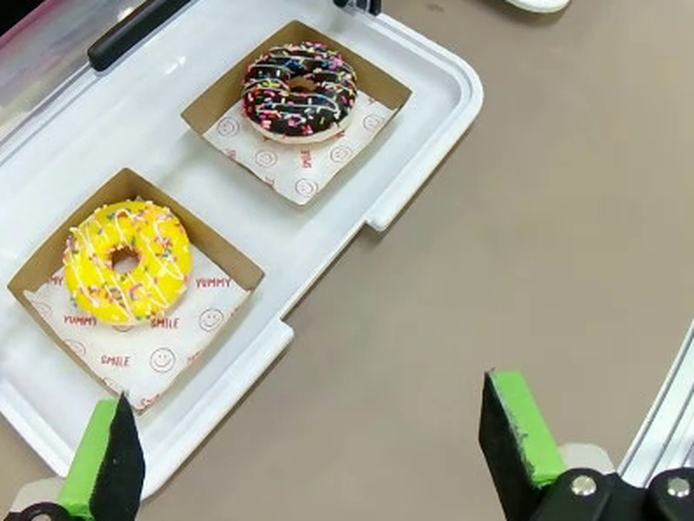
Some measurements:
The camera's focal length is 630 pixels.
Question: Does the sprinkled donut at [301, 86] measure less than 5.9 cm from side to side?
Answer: no

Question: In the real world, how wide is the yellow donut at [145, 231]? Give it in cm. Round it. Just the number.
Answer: 9

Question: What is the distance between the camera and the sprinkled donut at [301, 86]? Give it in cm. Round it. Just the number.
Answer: 50

